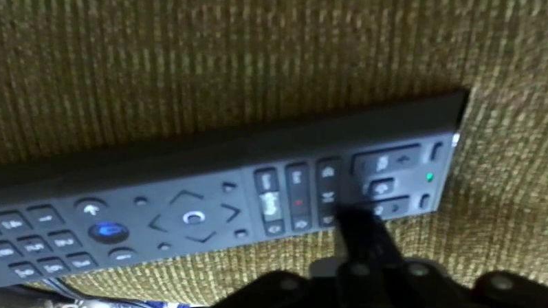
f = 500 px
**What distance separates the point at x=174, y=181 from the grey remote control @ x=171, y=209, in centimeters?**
about 1.1 cm

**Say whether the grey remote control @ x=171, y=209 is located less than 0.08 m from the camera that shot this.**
no

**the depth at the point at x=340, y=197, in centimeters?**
about 15.5 cm

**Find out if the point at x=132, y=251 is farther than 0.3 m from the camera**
no

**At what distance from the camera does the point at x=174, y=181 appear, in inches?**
about 5.6 in

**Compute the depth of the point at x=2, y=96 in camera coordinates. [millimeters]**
about 151 mm

